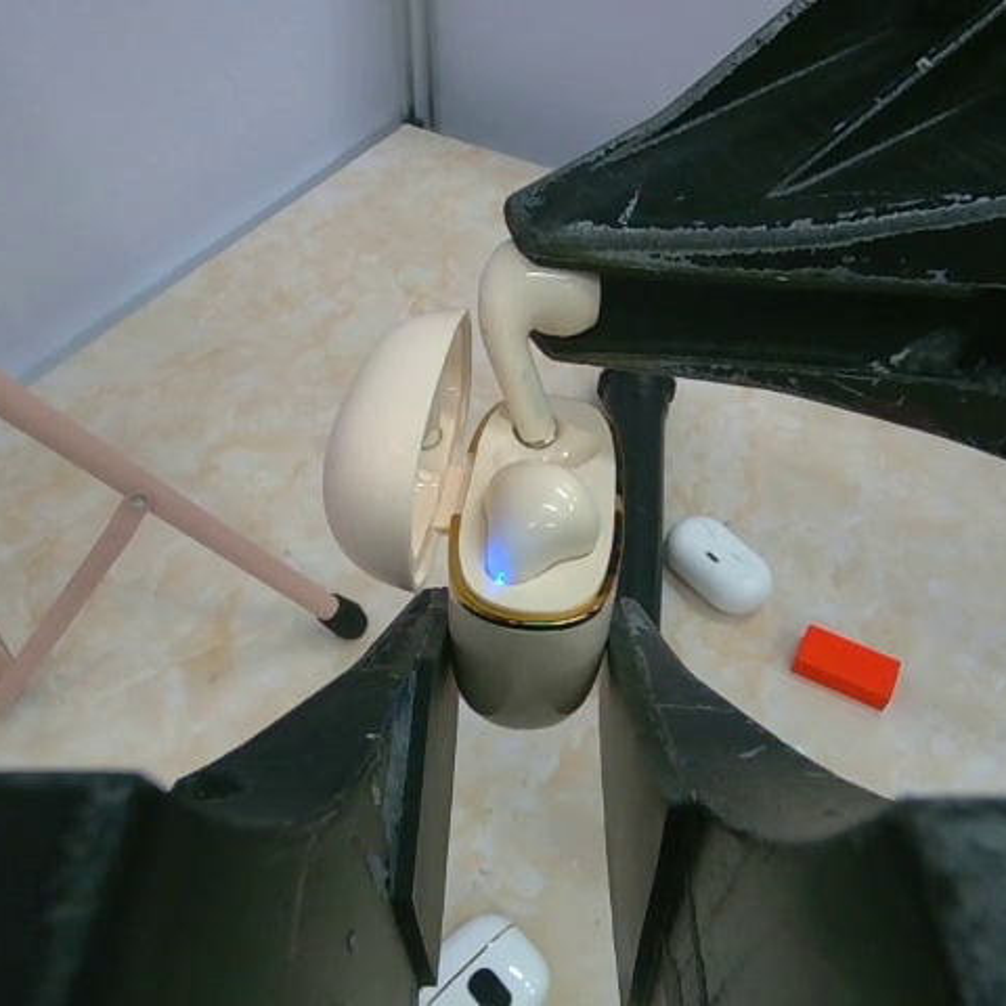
The width across the white earbud seen at [543, 522] works out to 0.6 in.
In the depth comparison of the cream charging case seen at [407, 476] and the red block, the closer one is the cream charging case.
Judging by eye, the white earbud seen at [543, 522] is 4.4 in from the camera.
